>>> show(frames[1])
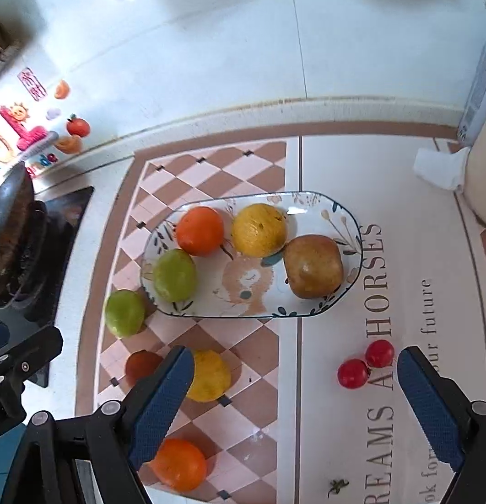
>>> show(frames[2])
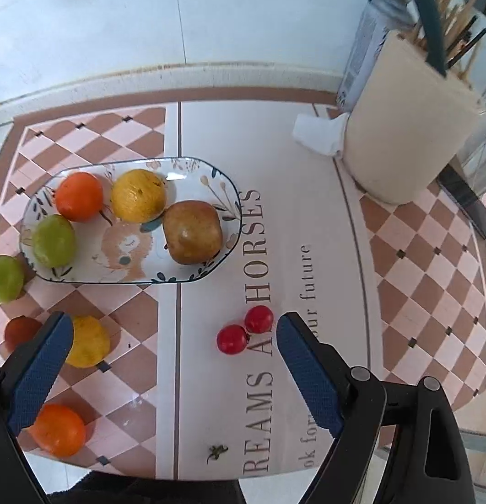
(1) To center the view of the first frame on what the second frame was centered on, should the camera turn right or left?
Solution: Right
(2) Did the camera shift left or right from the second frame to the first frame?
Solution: Left
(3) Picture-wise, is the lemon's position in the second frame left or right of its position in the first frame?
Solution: Left
